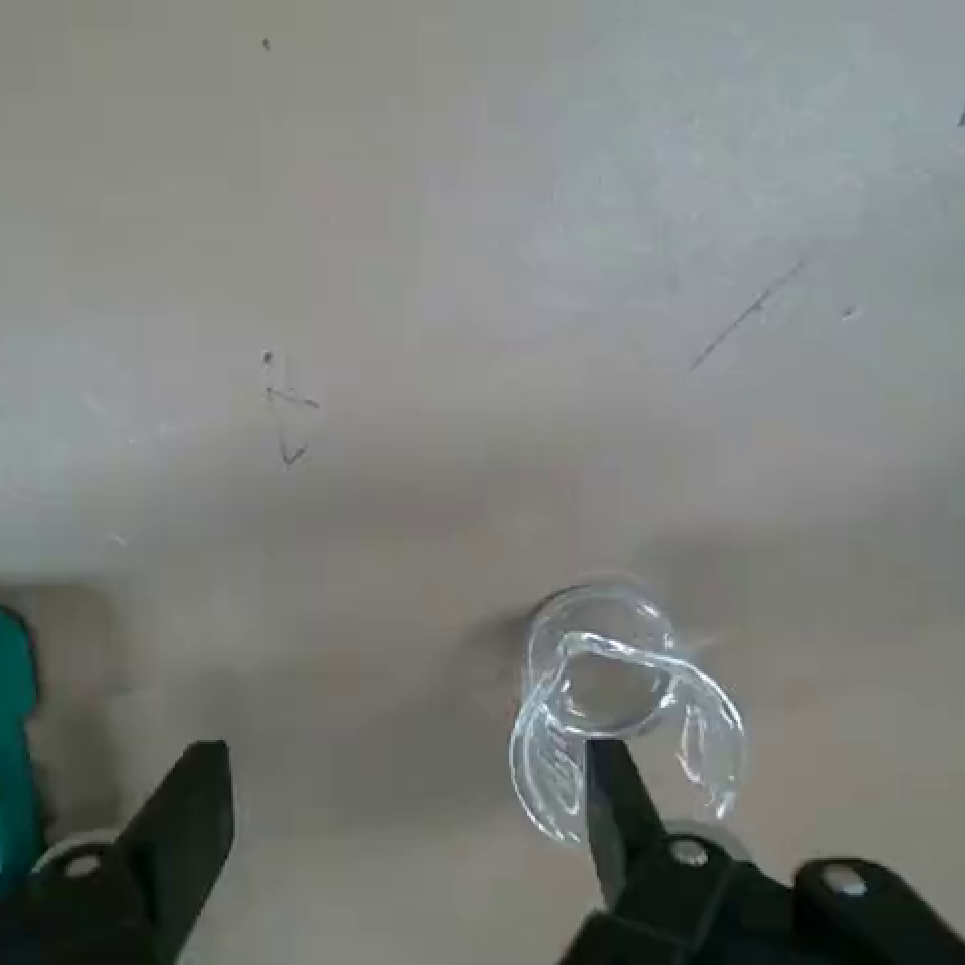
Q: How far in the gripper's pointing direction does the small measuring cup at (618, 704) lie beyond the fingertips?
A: about 7.0 centimeters
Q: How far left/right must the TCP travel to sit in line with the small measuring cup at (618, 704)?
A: 5.5 centimeters right
